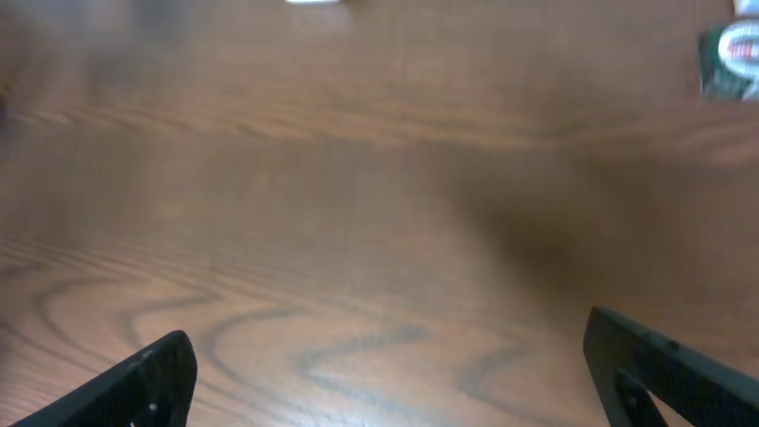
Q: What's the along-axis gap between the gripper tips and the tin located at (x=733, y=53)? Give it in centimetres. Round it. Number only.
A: 30
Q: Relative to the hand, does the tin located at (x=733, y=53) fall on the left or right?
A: right
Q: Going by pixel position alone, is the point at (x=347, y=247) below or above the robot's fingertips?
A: above
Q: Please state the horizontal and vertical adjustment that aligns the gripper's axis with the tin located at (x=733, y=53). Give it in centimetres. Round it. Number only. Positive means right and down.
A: [32, -6]
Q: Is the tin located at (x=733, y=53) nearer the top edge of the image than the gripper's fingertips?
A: yes
